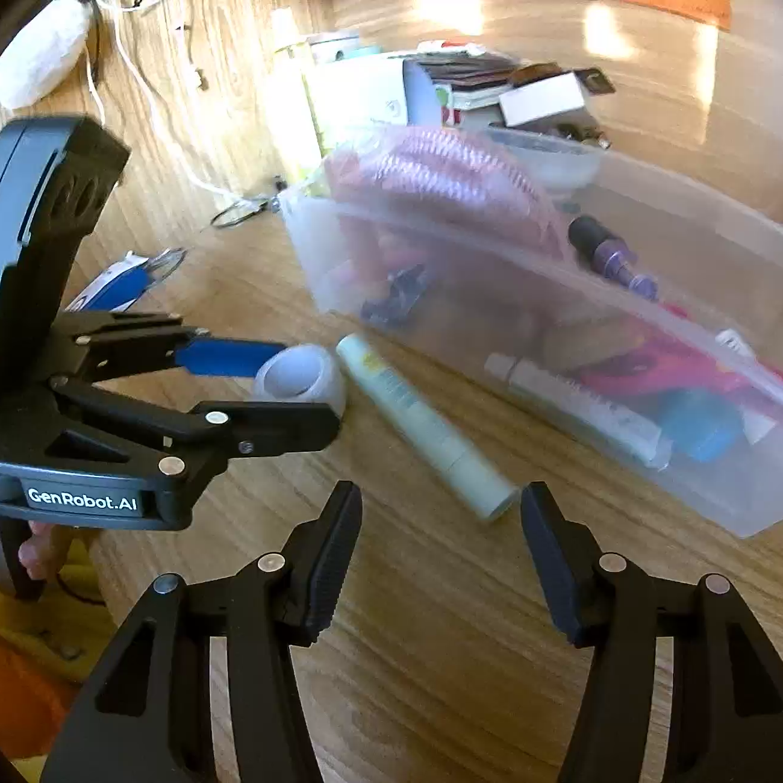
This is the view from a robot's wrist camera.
what is distance between the pale green tube at (447,450) and the white tape roll at (303,373) 7.1 centimeters.
To grasp the pale green tube, what opening width is needed? 1.5 centimeters.
What's farther from the viewpoint: the white tape roll or the pale green tube? The white tape roll.
